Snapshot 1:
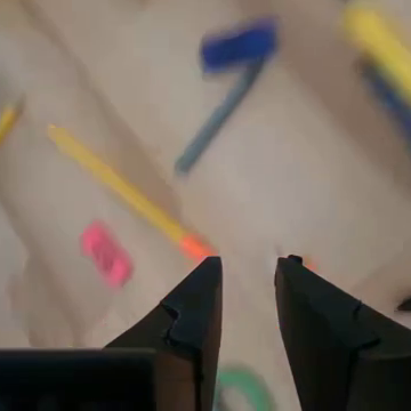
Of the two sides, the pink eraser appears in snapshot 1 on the left.
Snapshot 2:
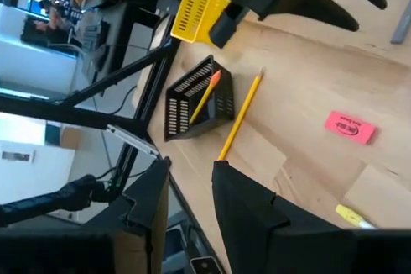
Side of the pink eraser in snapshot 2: right.
